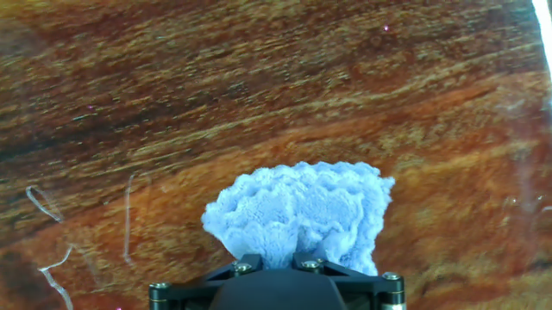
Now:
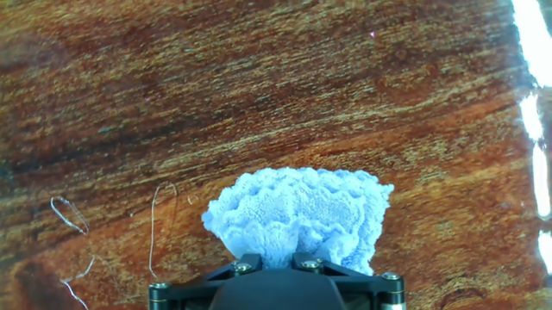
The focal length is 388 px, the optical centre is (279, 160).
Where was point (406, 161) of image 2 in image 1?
[382, 149]
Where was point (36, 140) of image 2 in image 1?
[12, 129]
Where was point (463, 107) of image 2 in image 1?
[440, 93]
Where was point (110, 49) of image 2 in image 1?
[84, 37]
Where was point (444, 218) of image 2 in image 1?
[422, 206]
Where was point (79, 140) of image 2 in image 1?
[54, 129]
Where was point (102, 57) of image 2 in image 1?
[75, 45]
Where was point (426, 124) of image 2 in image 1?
[402, 111]
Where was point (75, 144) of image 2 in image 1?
[49, 132]
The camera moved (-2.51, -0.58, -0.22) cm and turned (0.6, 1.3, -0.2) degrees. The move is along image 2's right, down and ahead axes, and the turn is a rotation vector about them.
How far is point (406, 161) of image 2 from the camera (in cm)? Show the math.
In image 1: (382, 149)
Lens distortion: small
With the camera's turn undone = (382, 149) rotated by (-0.6, -1.3, 0.2) degrees = (373, 153)
Parallax in x = 373 − 406 = -33 px
Pixels from centre = 373 − 279 = 94 px
Depth = (focal length × move right − pixels from centre × move ahead) / parallax = (388 × (-2.51) − 94 × (-0.22)) / (-33) = (-973.88 − (-20.68)) / (-33) = -953.2 / (-33) = 28.9 cm
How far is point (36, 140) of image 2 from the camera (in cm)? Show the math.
In image 1: (12, 129)
Lens distortion: small
With the camera's turn undone = (12, 129) rotated by (-0.6, -1.3, 0.2) degrees = (-1, 132)
Parallax in x = -1 − 36 = -37 px
Pixels from centre = -1 − 279 = -280 px
Depth = (focal length × move right − pixels from centre × move ahead) / parallax = (388 × (-2.51) − (-280) × (-0.22)) / (-37) = (-973.88 − 61.6) / (-37) = -1035.48 / (-37) = 28.0 cm
